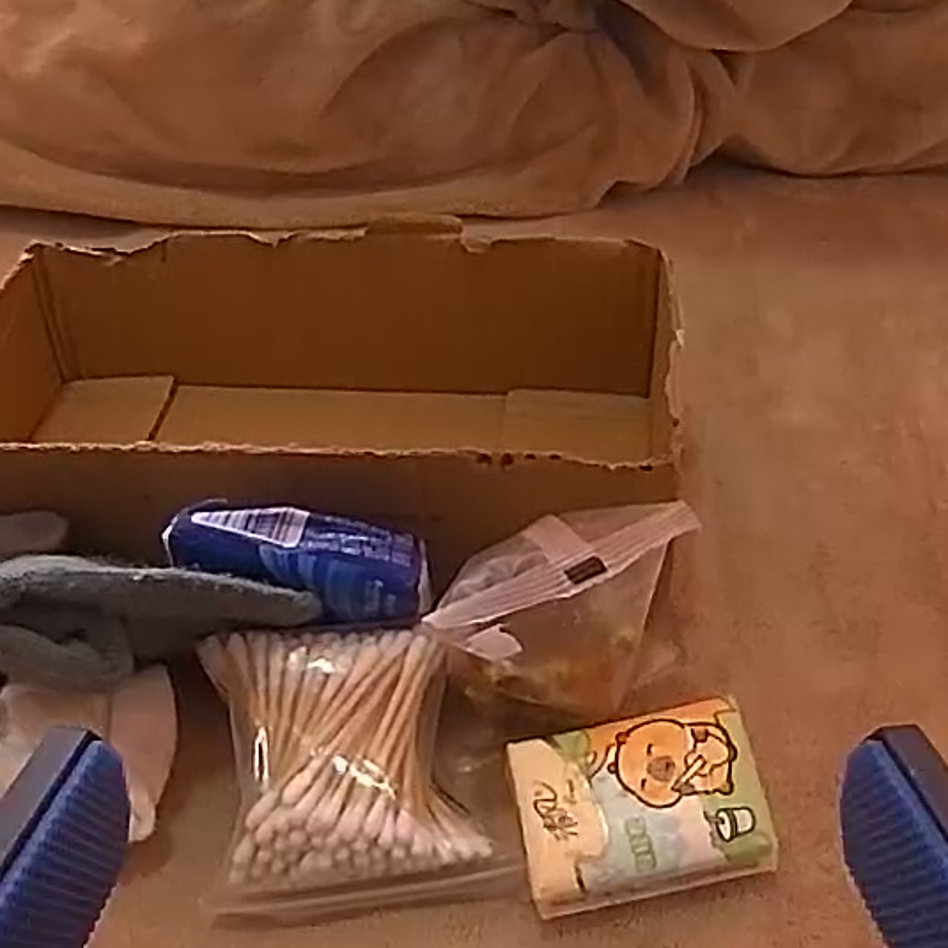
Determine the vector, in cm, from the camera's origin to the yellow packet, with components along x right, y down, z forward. (4.3, 9.2, 26.7)
